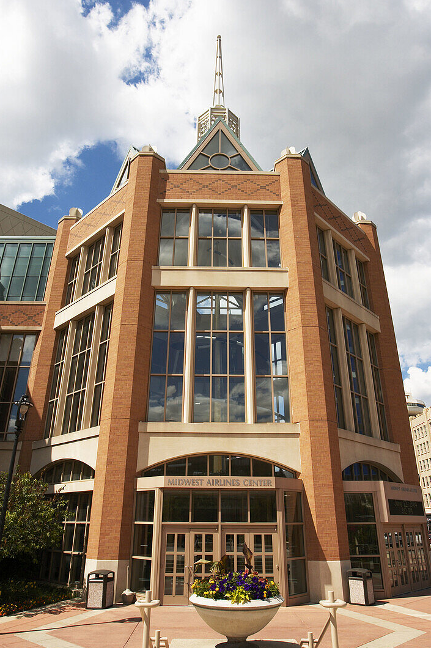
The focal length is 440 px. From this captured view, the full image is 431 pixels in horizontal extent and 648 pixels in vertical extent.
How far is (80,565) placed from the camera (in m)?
18.5

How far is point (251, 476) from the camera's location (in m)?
17.3

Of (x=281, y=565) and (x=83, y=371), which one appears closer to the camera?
(x=281, y=565)

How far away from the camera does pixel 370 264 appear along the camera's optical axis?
28398 millimetres

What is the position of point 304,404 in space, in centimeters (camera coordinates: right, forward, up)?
(376, 1884, -341)

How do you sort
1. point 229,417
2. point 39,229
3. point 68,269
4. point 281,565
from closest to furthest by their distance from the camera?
point 281,565 < point 229,417 < point 68,269 < point 39,229

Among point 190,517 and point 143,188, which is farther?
point 143,188

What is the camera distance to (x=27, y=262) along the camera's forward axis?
30.5m

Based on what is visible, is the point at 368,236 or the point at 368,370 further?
the point at 368,236

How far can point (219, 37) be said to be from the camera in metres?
36.4

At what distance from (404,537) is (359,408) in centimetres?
618

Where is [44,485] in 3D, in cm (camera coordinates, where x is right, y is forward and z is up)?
(-734, 1913, -693)

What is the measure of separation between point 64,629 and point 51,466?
1070cm

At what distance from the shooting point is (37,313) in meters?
27.3

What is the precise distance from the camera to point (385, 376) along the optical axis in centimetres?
2582

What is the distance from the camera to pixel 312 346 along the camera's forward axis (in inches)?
776

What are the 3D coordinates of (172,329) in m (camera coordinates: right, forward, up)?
(-2.00, 20.72, -0.27)

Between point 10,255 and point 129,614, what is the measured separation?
24.9 meters

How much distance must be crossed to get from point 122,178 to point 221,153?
22.3ft

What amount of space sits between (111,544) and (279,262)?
14504mm

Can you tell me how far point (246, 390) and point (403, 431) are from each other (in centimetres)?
1087

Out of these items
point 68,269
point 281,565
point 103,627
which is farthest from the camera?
point 68,269

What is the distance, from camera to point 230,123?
3256cm
